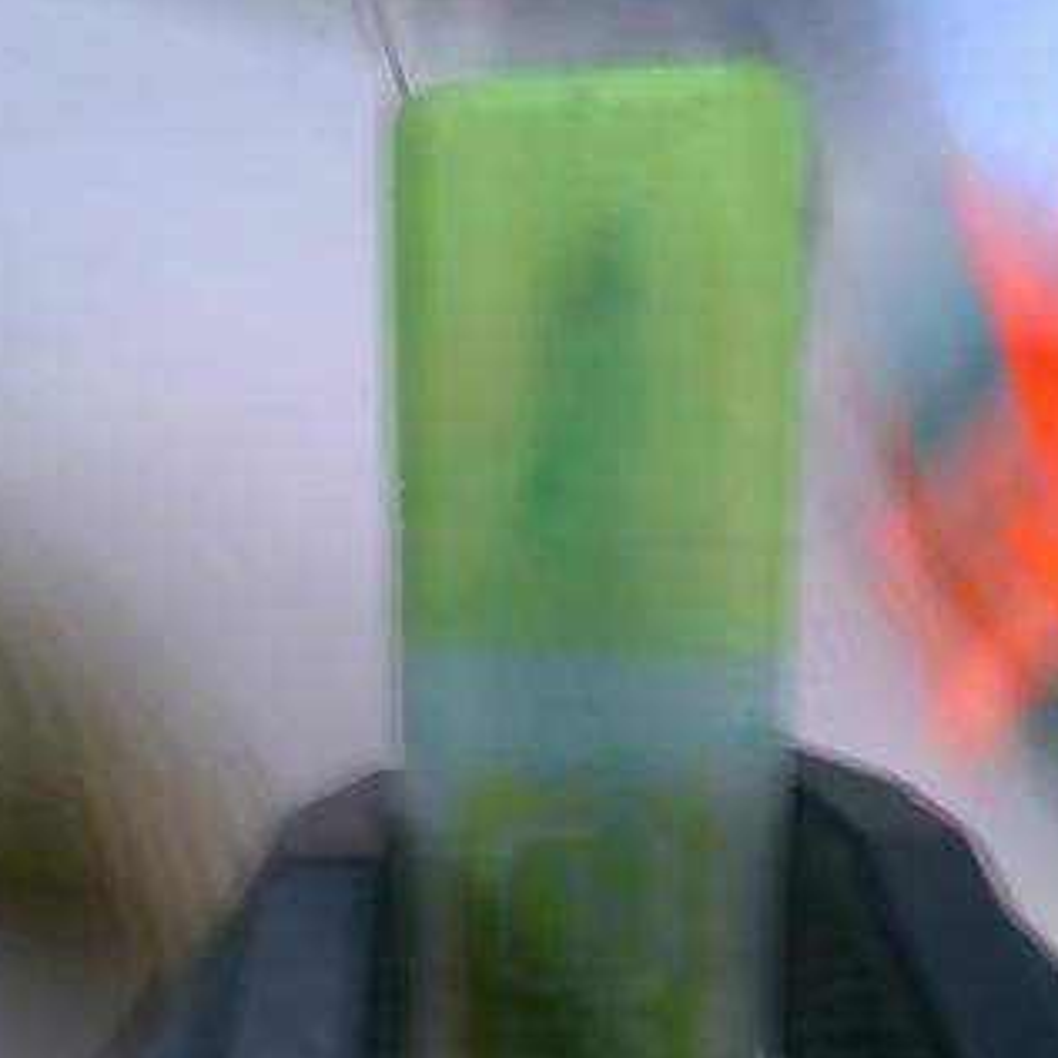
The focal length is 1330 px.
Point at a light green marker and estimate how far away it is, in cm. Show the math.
Pixel: (597, 229)
Edges: (405, 778), (780, 778)
Size in the image = 780 - 405 = 375 px
True size ≈ 2.4 cm
Depth = focal length * true size / size in the image = 1330 * 2.4 / 375 = 8.5 cm
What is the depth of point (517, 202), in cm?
8.0
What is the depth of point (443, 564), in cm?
8.3
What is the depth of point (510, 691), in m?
0.08
